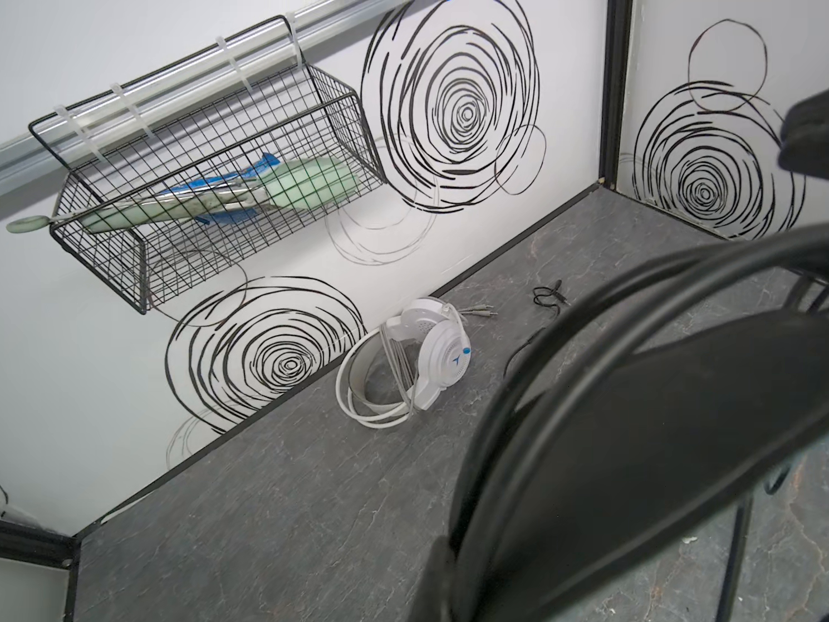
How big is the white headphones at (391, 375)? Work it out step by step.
Real span ≈ 24.5 cm
Opposite edges: (343, 410), (463, 323)
Span in the image = √((463 - 343)² + (410 - 323)²) = 148 px
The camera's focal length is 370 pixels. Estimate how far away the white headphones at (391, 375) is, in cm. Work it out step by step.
Distance = focal length × real span / span in the image = 370 × 24.5 / 148 = 61.2 cm
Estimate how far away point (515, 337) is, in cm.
62.1
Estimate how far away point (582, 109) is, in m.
0.725
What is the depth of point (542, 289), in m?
0.668
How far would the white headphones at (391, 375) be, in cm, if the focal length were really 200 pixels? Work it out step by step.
Distance = focal length × real span / span in the image = 200 × 24.5 / 148 = 33.1 cm
